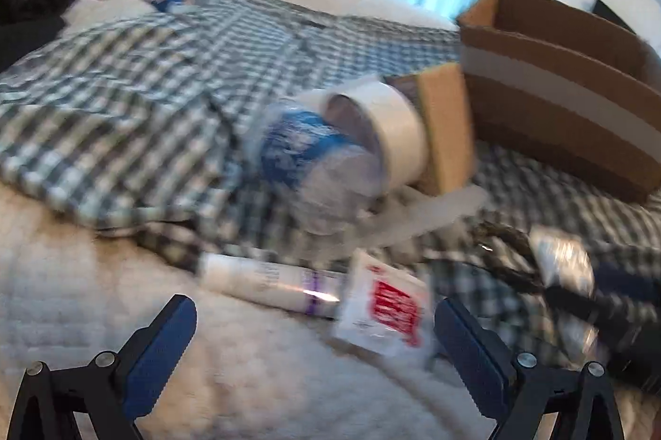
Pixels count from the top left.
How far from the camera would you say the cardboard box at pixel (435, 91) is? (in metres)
about 0.178 m
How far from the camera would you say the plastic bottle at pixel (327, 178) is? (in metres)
about 0.155 m
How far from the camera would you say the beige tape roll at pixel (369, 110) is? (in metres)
about 0.154 m
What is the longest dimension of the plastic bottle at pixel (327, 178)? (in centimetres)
about 9.2 cm
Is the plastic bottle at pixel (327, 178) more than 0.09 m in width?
no
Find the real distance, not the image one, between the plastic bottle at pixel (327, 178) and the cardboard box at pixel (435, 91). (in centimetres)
about 10.5 cm
